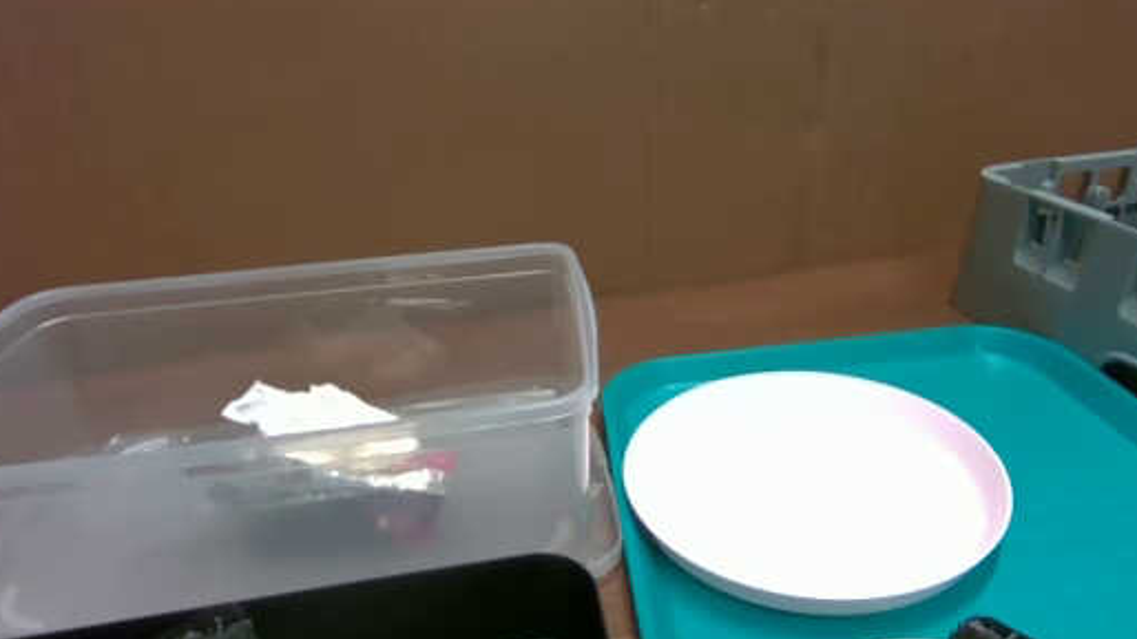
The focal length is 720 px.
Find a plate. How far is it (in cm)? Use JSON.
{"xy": [817, 489], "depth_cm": 37.1}
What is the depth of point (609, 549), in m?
0.341
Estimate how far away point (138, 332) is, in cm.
41.8
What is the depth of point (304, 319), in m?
0.431
